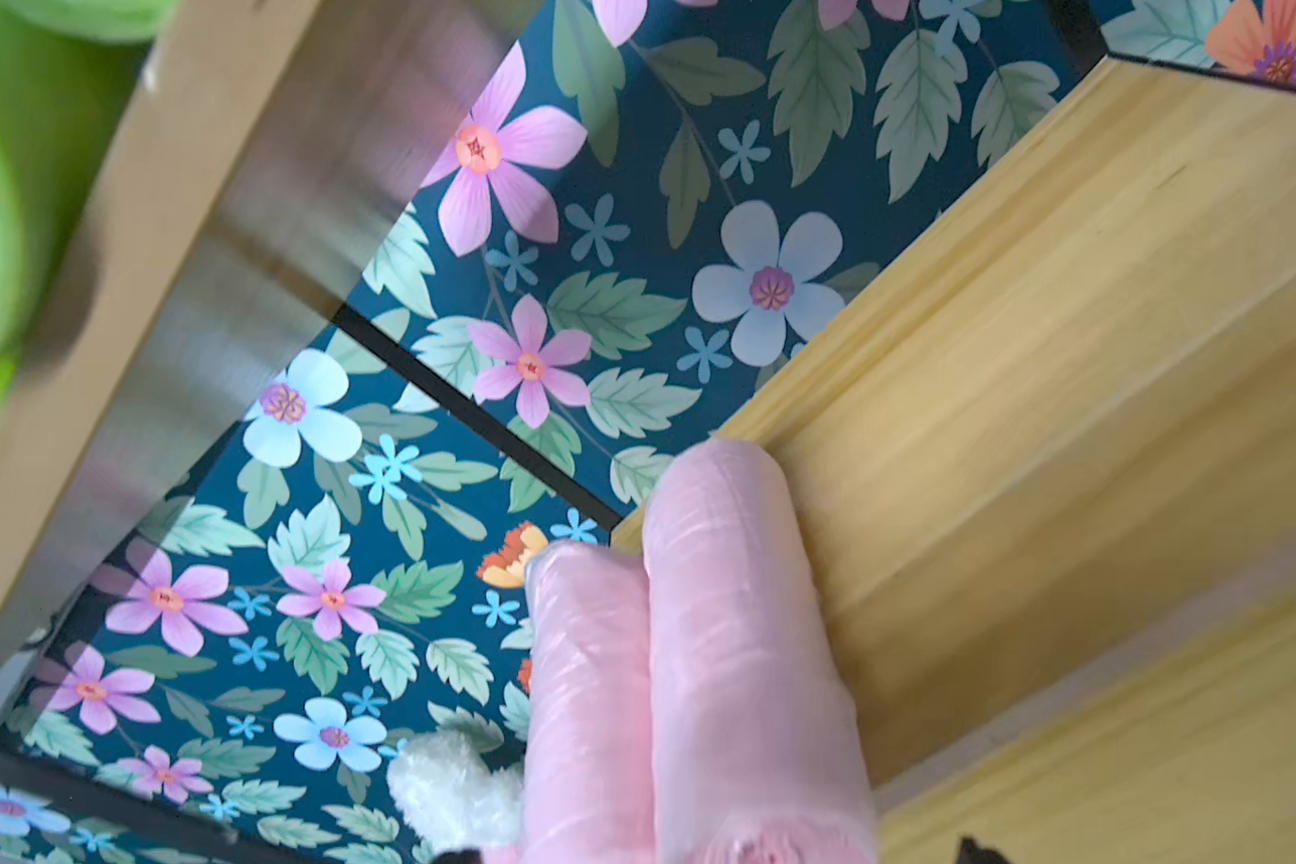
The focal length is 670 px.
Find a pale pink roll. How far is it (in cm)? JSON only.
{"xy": [769, 825], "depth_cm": 12.8}
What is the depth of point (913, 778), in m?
0.161
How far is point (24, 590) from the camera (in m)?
0.121
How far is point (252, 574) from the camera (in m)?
0.479
